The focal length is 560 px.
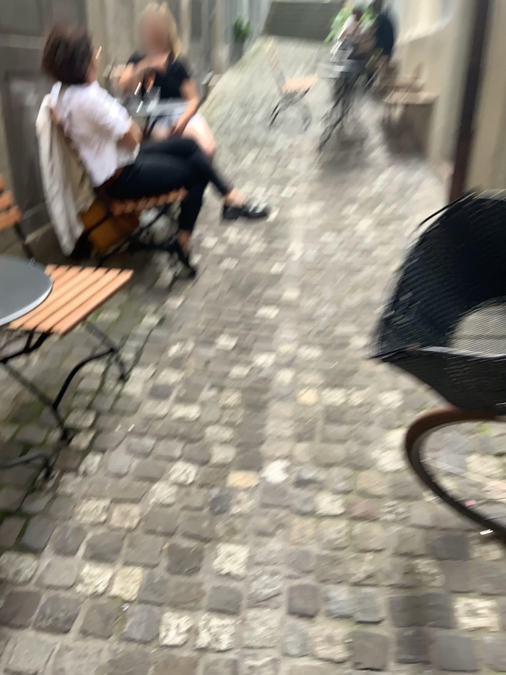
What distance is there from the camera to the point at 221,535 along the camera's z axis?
1.66 metres

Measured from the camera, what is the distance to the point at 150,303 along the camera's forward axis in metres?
2.83

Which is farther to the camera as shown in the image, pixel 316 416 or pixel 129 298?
pixel 129 298

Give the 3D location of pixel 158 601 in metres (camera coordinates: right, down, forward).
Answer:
(-0.24, 0.71, 1.47)

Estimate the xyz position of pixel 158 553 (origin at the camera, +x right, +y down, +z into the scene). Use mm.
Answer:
(-265, 632, 1598)

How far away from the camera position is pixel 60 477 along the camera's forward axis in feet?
5.96

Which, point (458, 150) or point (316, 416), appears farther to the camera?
point (458, 150)

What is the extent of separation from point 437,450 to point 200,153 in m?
1.99

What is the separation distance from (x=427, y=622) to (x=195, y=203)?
2.26 m

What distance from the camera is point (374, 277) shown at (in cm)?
319

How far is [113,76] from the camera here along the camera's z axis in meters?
3.43

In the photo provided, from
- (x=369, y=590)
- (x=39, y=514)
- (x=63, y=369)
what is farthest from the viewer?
(x=63, y=369)

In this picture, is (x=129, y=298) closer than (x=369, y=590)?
No

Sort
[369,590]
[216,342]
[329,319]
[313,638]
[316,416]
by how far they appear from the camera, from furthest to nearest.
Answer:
[329,319] → [216,342] → [316,416] → [369,590] → [313,638]

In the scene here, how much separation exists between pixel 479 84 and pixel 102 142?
7.62 feet

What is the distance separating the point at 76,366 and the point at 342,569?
50.3 inches

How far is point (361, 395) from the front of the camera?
7.33 feet

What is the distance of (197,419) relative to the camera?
2.10 m

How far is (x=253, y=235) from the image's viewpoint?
369 cm

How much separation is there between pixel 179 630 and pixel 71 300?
1065mm

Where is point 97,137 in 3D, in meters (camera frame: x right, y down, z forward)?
(-0.74, -0.93, 2.71)

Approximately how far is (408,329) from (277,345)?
1.50 m

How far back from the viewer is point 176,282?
3.04 m
